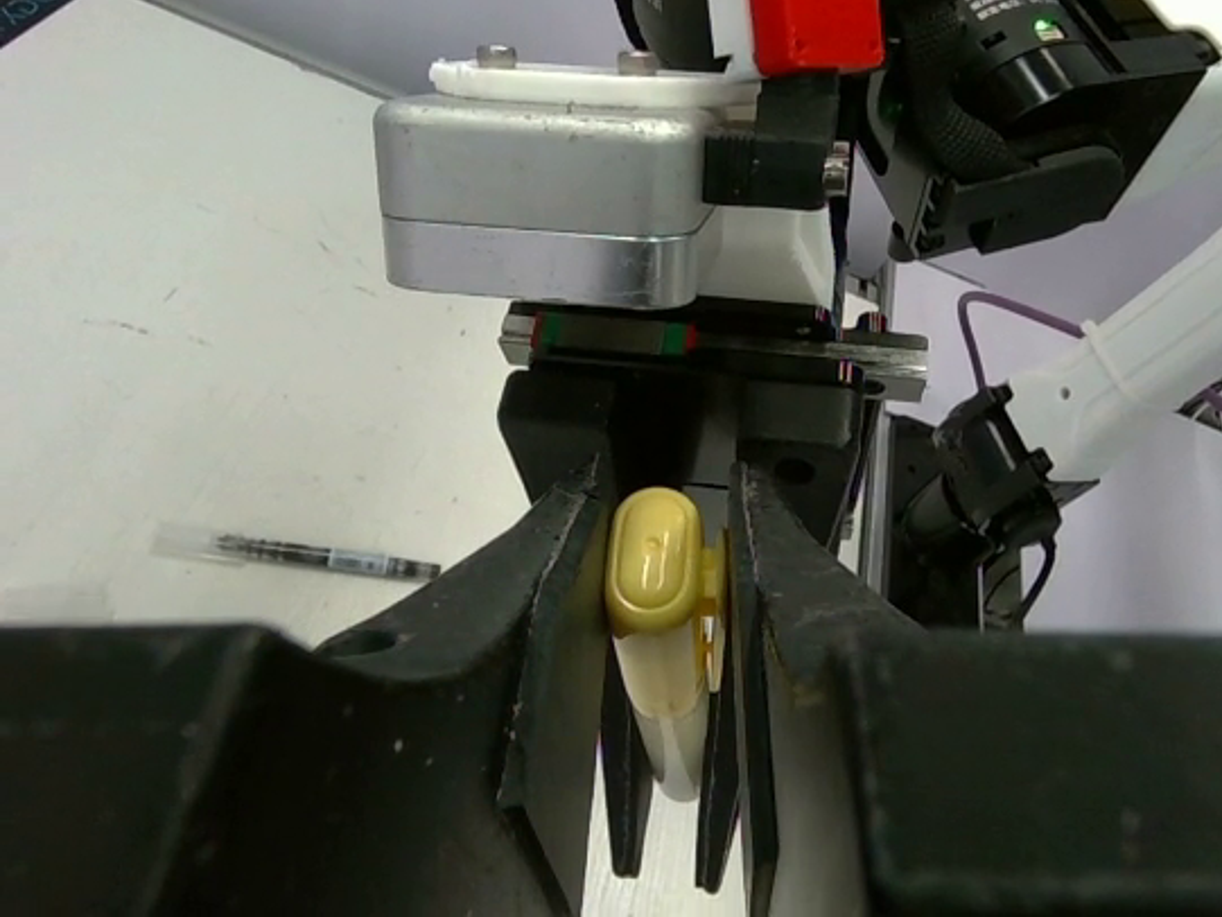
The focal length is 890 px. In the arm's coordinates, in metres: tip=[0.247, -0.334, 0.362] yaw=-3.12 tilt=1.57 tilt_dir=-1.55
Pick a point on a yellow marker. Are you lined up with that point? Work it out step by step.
Yellow marker: at (665, 579)
Going straight down, the gripper lands at: (429, 867)
Offset right in the picture ≈ -0.003 m
Offset up in the picture ≈ -0.022 m, ignoring height (the point only appears above the landing spot because of the viewpoint)
Picture right, in the arm's axes = (cos(yaw), sin(yaw)) = (cos(-3.12), sin(-3.12)) = (-1.000, -0.022)
Picture up, in the arm's axes = (-sin(yaw), cos(yaw)) = (0.022, -1.000)
Move = offset right * picture right + offset up * picture up = -0.003 * (-1.000, -0.022) + (-0.022) * (0.022, -1.000) = (0.003, 0.022) m
Target = tip + move = (0.247, -0.334) + (0.003, 0.022) = (0.250, -0.312) m
Distance to move = sqrt(0.003^2 + 0.022^2) = 0.022 m
Lined up (within 0.02 m)? 0.022 >= 0.02, so no
